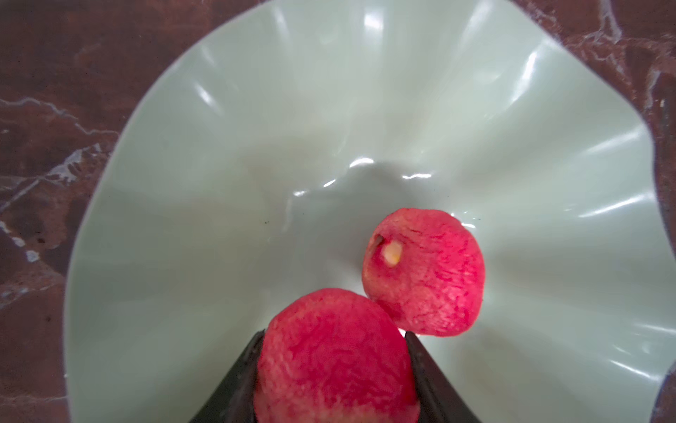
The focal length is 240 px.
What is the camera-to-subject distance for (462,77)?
10.3cm

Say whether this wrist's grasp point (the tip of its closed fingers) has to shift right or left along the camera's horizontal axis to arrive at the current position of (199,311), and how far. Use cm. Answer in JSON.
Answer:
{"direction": "left", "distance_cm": 5.7}

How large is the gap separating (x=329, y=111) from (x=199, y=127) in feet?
0.173

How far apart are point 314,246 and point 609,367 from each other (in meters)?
0.147

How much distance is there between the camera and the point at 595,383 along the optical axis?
0.359ft

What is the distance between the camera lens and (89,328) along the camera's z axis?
0.076 m

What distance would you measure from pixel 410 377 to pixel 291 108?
10.2cm

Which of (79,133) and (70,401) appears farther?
(79,133)

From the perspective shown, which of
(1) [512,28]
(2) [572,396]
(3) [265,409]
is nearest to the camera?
(3) [265,409]

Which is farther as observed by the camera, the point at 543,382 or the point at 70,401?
the point at 543,382

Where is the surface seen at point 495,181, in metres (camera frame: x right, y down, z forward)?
(0.086, -0.015, 0.128)

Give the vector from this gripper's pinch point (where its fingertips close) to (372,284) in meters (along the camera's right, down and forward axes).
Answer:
(0.017, -0.020, 0.012)

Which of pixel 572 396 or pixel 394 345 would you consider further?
pixel 572 396

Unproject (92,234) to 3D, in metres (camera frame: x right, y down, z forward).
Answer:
(-0.075, 0.007, 0.073)

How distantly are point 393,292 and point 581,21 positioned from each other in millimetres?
227

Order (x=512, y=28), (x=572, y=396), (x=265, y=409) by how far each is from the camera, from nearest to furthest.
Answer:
(x=265, y=409) → (x=512, y=28) → (x=572, y=396)

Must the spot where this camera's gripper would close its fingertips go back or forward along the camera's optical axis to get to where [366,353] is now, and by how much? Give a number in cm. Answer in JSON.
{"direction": "back", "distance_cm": 2.1}

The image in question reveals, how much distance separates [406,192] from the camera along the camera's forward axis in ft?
0.465

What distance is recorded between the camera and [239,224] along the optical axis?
112 mm

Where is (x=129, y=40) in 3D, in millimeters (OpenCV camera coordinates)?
(-116, -89, 132)

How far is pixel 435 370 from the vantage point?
0.236 feet

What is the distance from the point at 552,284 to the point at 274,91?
0.521 ft

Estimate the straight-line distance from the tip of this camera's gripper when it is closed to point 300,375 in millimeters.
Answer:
27

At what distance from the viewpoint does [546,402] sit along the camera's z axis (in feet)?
0.371

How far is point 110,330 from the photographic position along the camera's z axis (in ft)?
0.256

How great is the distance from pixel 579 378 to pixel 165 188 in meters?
0.195

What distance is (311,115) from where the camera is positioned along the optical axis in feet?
0.345
